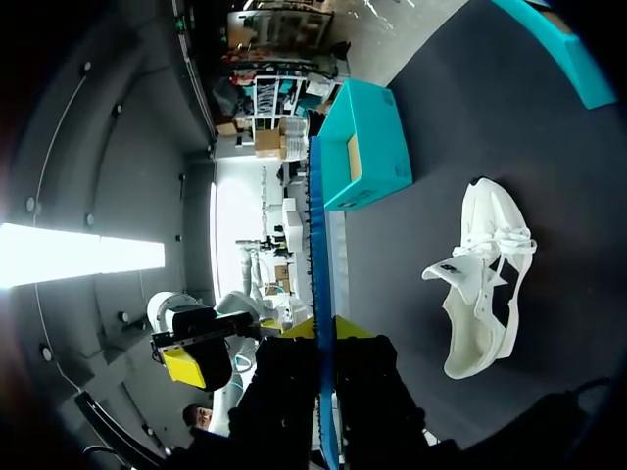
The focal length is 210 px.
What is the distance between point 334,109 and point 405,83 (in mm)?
240

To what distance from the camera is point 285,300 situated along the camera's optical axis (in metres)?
4.362

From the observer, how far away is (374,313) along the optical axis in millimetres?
667

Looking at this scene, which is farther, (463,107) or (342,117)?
(342,117)

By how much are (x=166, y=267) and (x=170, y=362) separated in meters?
4.486

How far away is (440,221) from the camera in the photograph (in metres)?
0.373

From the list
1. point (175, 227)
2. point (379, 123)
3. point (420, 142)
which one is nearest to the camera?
point (420, 142)

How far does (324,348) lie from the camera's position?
0.079 meters

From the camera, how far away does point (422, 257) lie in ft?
1.420

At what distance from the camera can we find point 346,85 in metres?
0.434

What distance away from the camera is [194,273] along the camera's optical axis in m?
4.081

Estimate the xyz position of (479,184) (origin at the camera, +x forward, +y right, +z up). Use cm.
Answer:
(22.4, 21.4, 8.0)

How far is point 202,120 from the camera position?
3321mm

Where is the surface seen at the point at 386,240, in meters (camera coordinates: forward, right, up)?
(0.581, 0.172, 0.002)

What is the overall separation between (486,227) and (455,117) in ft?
0.765

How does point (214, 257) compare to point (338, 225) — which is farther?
point (214, 257)

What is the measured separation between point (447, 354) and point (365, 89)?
661 millimetres

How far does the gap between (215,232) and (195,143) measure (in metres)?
2.239

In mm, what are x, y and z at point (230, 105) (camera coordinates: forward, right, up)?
(2522, -1558, 2196)

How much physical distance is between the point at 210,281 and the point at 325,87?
462.7cm

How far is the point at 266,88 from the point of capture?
2540 millimetres

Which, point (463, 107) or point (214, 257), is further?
point (214, 257)

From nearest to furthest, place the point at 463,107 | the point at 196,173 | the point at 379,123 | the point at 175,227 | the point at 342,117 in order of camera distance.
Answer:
the point at 463,107 → the point at 379,123 → the point at 342,117 → the point at 175,227 → the point at 196,173
